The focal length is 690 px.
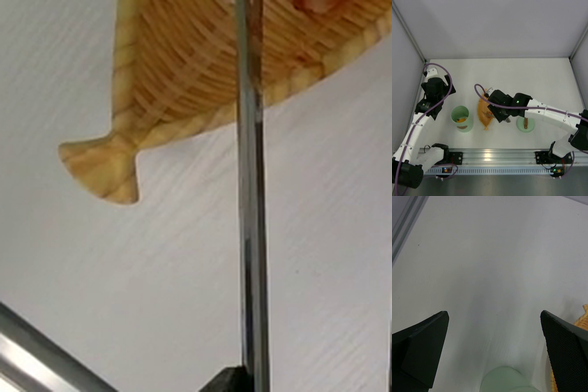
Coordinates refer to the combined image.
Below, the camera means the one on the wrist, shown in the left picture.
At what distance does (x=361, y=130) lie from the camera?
28.8 centimetres

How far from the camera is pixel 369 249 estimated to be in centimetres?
29.7

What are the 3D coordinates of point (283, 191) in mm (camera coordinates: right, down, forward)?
(38, -2, 299)

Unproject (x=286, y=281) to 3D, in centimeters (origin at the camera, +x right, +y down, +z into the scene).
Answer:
(4.0, 3.8, 30.7)

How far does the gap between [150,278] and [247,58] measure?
0.110 m

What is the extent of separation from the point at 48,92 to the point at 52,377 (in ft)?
0.428

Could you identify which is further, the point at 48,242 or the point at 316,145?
the point at 48,242

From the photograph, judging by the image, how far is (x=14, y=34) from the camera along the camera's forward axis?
308mm

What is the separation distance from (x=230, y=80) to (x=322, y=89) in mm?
43

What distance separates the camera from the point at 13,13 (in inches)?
12.08

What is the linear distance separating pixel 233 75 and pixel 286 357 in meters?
0.130

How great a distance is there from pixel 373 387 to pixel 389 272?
0.188 ft

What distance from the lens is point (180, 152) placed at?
0.305 metres

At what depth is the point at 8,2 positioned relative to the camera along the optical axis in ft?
1.005

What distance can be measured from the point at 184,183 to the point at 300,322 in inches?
3.18

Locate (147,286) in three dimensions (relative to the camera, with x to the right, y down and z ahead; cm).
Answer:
(-2.1, 4.1, 32.0)

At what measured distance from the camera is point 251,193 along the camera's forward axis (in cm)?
30.0

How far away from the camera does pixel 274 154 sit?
0.297 meters

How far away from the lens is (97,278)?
1.063 feet
